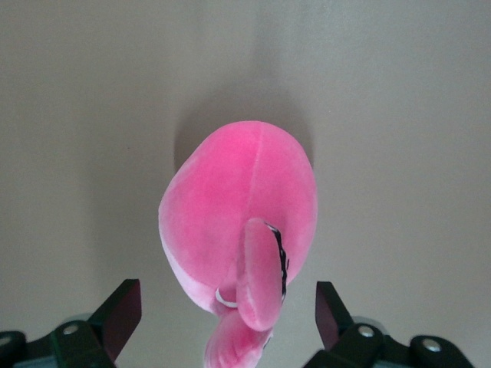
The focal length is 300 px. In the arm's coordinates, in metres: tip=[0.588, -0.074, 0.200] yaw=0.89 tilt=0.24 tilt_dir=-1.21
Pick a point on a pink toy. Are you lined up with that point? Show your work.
Pink toy: pixel (238, 210)
Going straight down, the gripper lands at: (233, 284)
Error right in the picture ≈ 0.000 m
Error up in the picture ≈ 0.036 m
Picture right, in the arm's axes = (cos(yaw), sin(yaw)) = (cos(0.89), sin(0.89)) = (0.629, 0.777)
Picture up, in the arm's axes = (-sin(yaw), cos(yaw)) = (-0.777, 0.629)
Move = error right · picture right + error up · picture up = 0.000 · (0.629, 0.777) + 0.036 · (-0.777, 0.629) = (-0.028, 0.023) m
Goal = tip + move = (0.588, -0.074) + (-0.028, 0.023) = (0.560, -0.051) m
Distance to move = √((-0.028)² + 0.023²) = 0.036 m
Lined up (within 0.02 m)? 0.036 ≥ 0.02, so no
